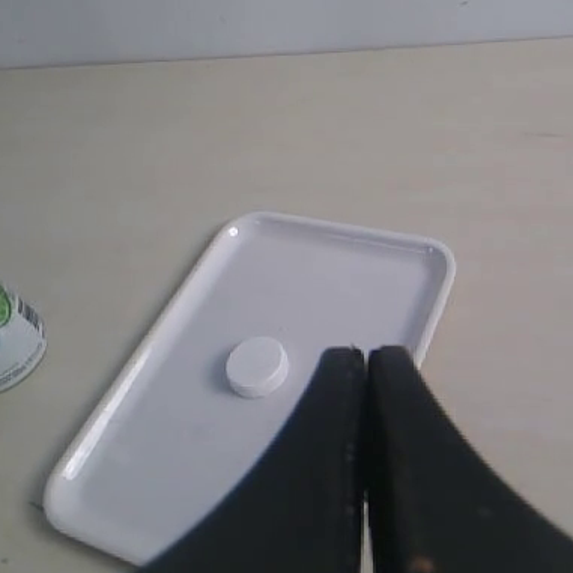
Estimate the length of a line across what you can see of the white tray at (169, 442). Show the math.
Real size ≈ 28.5 cm
Opposite edges: (45, 496), (404, 235)
Apparent size = sqrt((404 - 45)^2 + (496 - 235)^2) = 444 px
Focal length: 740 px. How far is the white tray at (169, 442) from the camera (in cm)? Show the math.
Depth = focal length * real size / apparent size = 740 * 28.5 / 444 = 47.5 cm
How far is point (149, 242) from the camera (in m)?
0.612
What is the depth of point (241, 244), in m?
0.585
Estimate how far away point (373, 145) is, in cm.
64.6
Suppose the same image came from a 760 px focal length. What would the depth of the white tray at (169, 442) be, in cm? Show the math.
Depth = focal length * real size / apparent size = 760 * 28.5 / 444 = 48.8 cm
